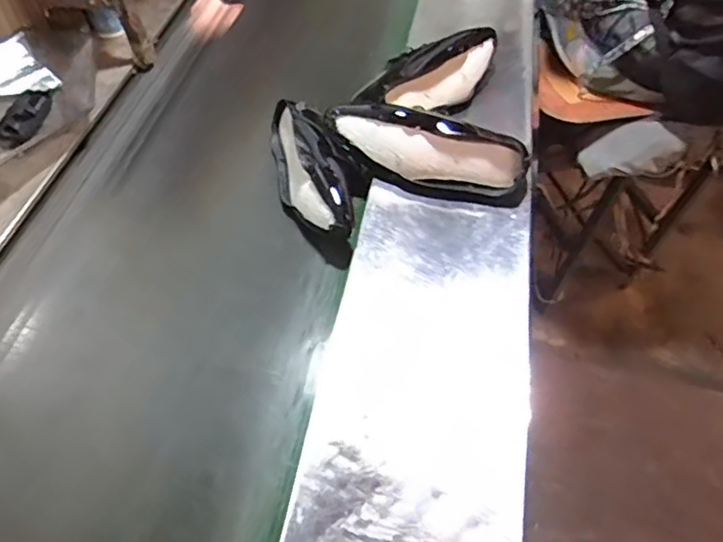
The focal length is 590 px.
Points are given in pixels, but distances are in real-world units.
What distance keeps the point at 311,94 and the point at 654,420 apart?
1152mm

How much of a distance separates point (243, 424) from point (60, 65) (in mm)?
724

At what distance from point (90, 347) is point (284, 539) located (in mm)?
348

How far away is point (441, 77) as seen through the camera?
930 millimetres

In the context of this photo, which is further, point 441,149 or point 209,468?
point 441,149

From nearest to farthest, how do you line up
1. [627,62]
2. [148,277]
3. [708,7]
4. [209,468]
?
[209,468]
[148,277]
[708,7]
[627,62]

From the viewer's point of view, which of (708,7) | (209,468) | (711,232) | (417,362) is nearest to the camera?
(209,468)

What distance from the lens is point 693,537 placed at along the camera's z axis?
1301 millimetres

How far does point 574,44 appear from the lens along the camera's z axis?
1071mm

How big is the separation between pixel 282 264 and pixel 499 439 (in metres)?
0.357

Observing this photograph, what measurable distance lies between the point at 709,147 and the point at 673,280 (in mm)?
576

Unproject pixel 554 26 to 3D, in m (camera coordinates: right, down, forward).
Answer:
(0.356, -0.452, 1.088)

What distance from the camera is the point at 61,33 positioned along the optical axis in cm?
99.9

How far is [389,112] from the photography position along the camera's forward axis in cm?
82.9

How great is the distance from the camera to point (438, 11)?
121.4 cm

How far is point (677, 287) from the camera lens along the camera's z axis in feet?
4.963

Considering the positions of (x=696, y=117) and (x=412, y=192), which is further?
(x=696, y=117)

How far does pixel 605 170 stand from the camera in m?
1.094

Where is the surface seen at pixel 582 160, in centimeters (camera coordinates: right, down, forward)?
(41.1, -20.7, 111.3)

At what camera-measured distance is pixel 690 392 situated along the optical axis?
1479 millimetres

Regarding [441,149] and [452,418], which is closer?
[452,418]

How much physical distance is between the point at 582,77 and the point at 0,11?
1.038 m

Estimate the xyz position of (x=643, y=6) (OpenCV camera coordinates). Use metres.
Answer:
(0.450, -0.423, 0.946)
